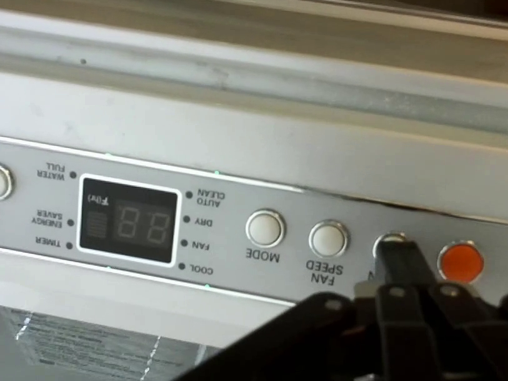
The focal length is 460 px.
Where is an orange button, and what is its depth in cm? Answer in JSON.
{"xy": [462, 263], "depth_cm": 17.9}
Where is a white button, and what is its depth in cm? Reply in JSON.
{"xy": [392, 237], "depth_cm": 18.0}
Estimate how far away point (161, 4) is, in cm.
25.1
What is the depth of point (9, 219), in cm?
19.3
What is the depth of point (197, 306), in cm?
19.3
